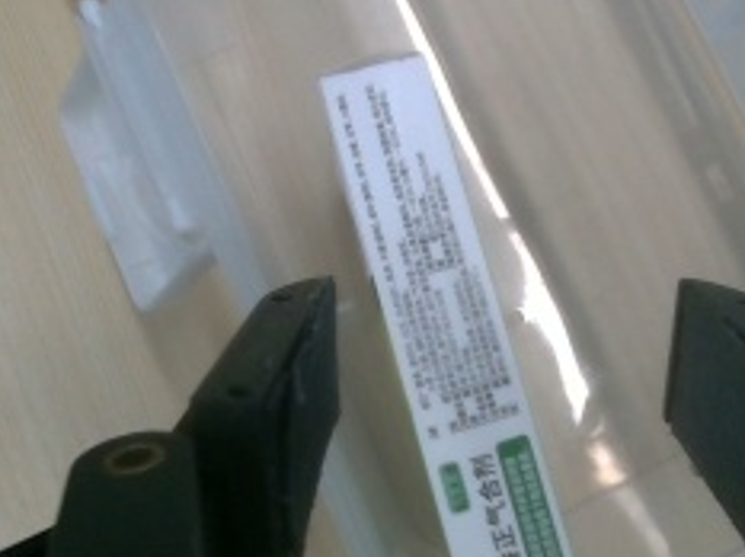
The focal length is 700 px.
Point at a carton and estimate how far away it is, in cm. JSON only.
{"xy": [442, 363], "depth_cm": 16.0}
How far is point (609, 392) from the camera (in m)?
0.263
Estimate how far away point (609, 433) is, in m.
0.261
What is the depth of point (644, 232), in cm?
27.1
